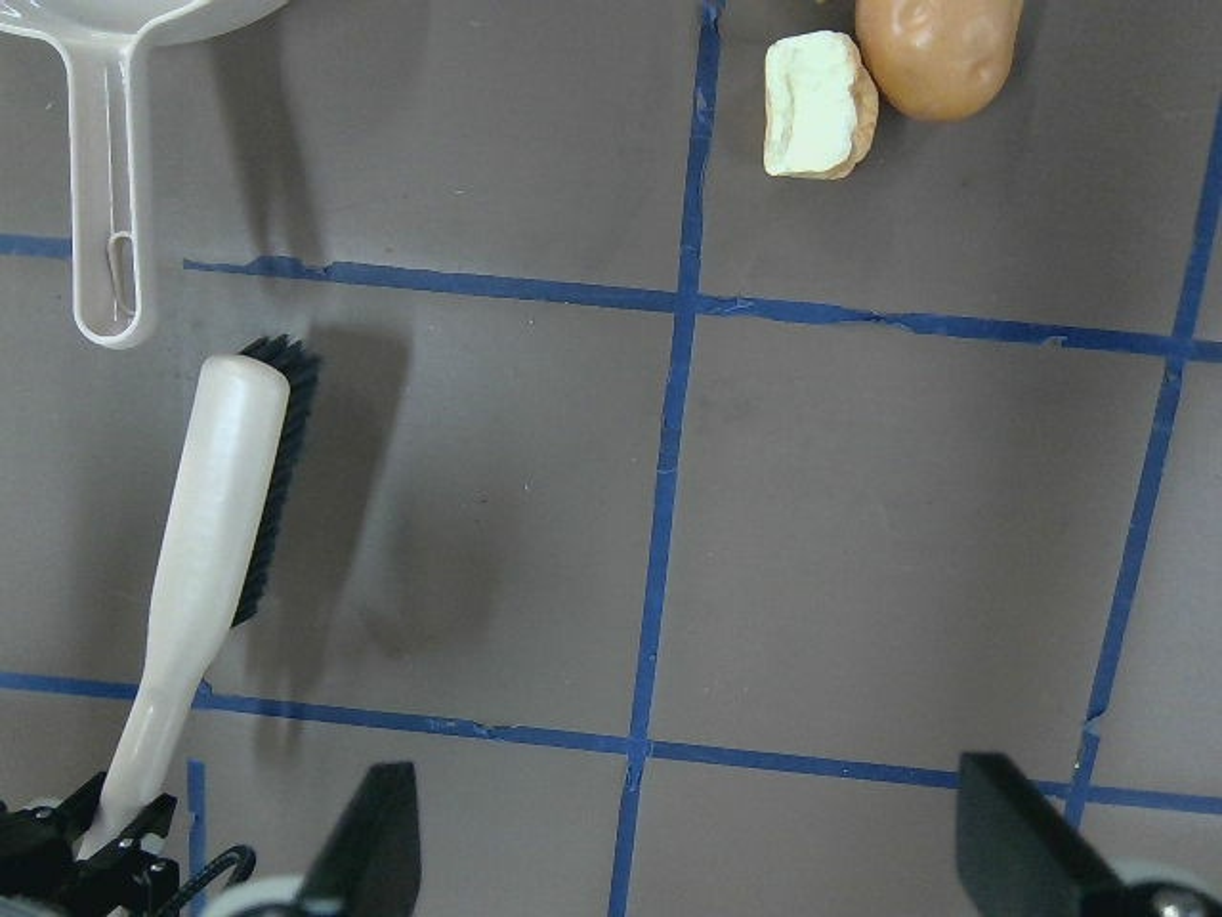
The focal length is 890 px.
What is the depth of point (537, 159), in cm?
42.0
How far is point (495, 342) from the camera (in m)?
0.44
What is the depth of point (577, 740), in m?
0.48
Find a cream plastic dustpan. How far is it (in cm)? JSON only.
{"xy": [104, 39], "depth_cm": 36.8}
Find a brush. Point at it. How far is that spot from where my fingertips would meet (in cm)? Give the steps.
Where the fingertips would meet: pixel (680, 778), depth ≈ 16.0 cm
Brush: pixel (252, 392), depth ≈ 39.9 cm
Ahead = object depth - fingertip depth = 39.9 - 16.0 = 23.9 cm
Right of the fingertips ≈ -17.5 cm
Down from the fingertips ≈ -8.7 cm
Distance = √(ahead² + right² + down²) = √(23.9² + (-17.5)² + (-8.7)²) = 30.9 cm
